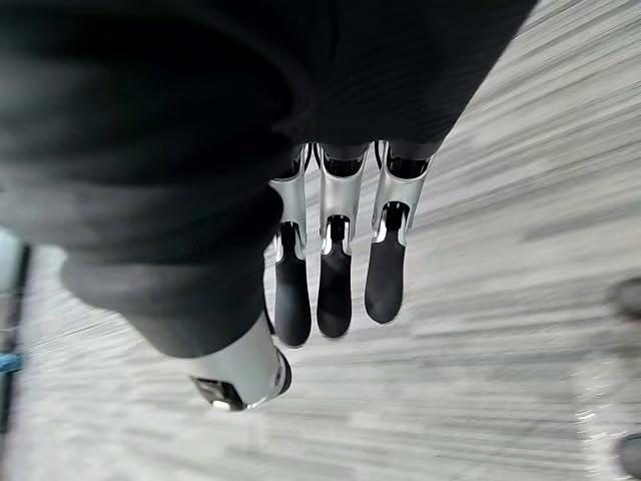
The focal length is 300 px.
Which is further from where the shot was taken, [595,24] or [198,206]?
[595,24]

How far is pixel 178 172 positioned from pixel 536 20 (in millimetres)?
817

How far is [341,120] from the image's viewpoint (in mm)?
80

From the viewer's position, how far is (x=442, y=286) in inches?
24.12

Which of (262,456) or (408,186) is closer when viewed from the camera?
(408,186)

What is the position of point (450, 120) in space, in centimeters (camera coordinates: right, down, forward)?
(4.1, -4.0, 9.1)

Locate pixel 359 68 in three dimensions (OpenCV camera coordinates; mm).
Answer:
(10, -39, 63)

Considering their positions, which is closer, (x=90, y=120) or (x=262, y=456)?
(x=90, y=120)

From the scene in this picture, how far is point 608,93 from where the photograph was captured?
1.608 feet

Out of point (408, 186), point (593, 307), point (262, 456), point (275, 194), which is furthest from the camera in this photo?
point (262, 456)

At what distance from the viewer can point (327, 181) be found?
13.3cm

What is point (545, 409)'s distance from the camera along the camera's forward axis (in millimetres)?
489

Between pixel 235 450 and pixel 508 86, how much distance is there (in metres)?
1.189

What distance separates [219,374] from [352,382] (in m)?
0.715

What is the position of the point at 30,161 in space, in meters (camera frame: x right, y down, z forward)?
(-0.039, -0.013, 0.041)

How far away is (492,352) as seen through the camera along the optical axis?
1.790 ft

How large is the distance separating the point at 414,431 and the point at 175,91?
72.3cm

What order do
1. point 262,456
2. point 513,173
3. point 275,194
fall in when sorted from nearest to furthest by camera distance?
point 275,194, point 513,173, point 262,456

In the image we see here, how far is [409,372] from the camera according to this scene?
0.636 meters

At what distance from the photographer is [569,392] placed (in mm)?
472

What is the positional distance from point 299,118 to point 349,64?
0.014 metres

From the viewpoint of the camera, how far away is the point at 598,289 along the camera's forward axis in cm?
46.7

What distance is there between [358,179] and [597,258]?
54.0 cm
